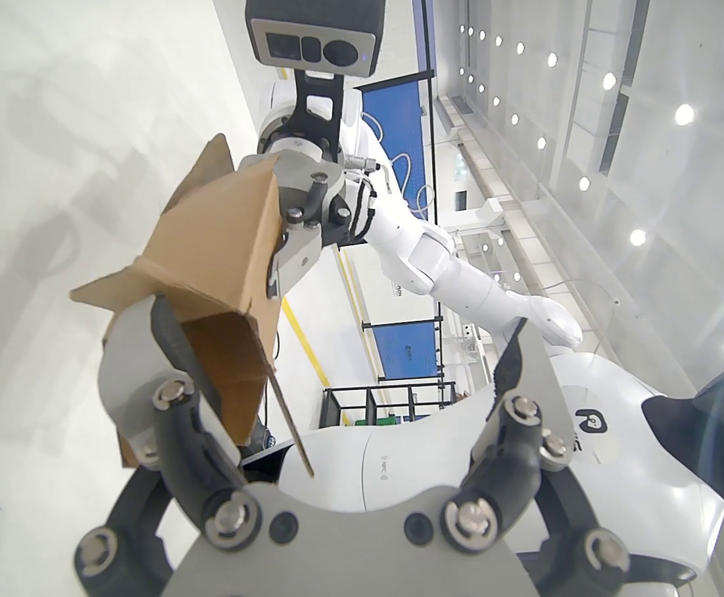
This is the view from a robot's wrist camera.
Point (503, 32) appears at a camera distance of 524.3 centimeters.
Between point (492, 511) and point (546, 129), the one that comes first in depth is point (492, 511).
Comparing point (17, 279) with point (240, 11), the nearer to the camera is point (17, 279).
